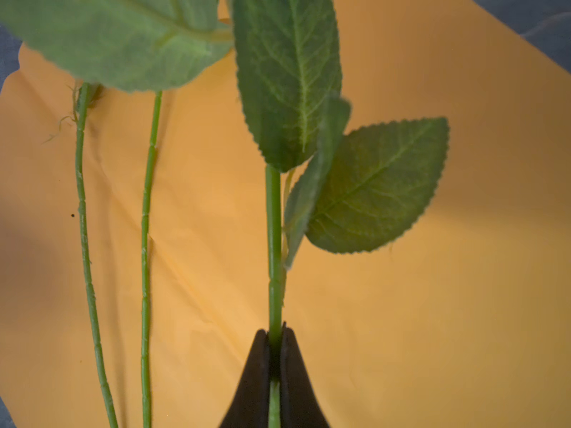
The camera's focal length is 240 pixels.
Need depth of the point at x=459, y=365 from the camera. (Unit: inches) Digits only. 6.4
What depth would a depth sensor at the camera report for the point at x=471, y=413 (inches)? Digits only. 6.4
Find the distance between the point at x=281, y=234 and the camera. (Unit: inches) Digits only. 3.2
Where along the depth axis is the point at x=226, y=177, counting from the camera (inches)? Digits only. 7.4
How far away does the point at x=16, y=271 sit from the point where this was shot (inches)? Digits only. 9.9
